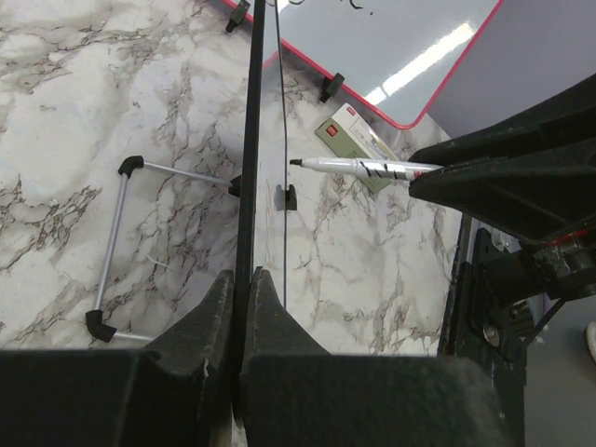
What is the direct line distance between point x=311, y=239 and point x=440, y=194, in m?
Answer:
0.219 m
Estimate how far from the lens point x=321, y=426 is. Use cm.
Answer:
3.1 cm
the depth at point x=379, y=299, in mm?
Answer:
451 mm
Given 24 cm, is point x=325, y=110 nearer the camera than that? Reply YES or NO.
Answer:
NO
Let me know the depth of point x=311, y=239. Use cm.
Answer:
42.9 cm
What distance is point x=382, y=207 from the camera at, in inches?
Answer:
20.9 in
